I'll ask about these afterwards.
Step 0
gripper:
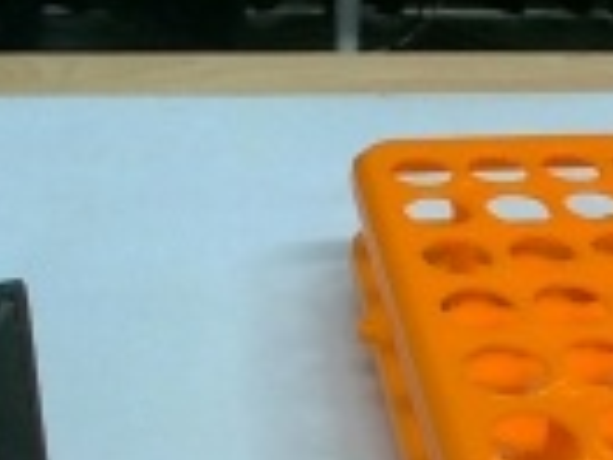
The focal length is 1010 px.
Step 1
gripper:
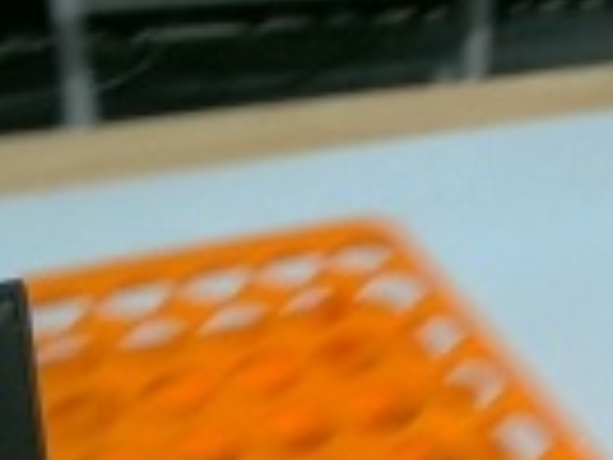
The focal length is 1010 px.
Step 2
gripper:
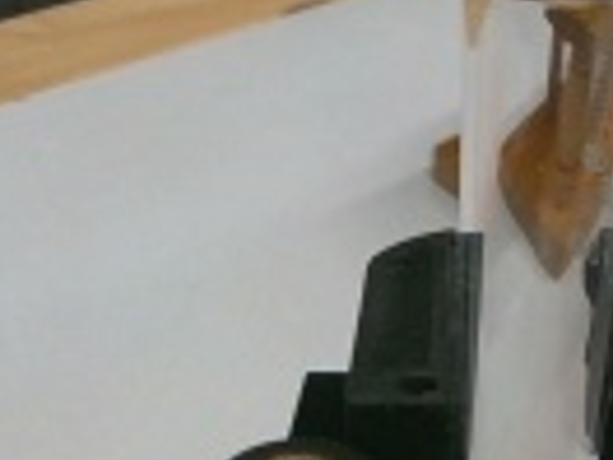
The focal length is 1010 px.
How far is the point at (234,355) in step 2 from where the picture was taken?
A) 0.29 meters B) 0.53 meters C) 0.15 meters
A) 0.29 meters

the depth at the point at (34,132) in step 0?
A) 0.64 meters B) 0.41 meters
B) 0.41 meters

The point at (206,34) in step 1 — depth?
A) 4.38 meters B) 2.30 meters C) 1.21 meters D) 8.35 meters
B) 2.30 meters

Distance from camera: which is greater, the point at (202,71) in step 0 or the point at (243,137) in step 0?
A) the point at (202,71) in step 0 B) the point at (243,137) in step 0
A) the point at (202,71) in step 0

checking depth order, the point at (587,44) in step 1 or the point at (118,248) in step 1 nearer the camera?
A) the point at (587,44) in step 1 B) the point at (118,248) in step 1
B) the point at (118,248) in step 1

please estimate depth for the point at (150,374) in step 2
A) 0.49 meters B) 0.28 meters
B) 0.28 meters

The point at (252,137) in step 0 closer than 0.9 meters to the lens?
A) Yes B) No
A) Yes

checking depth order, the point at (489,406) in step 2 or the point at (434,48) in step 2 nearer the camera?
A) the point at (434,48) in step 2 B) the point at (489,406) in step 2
B) the point at (489,406) in step 2

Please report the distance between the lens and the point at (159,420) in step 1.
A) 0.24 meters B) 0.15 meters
A) 0.24 meters

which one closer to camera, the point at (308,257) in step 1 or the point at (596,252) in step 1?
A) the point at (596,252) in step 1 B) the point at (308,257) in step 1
B) the point at (308,257) in step 1

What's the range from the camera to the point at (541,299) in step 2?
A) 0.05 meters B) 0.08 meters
B) 0.08 meters

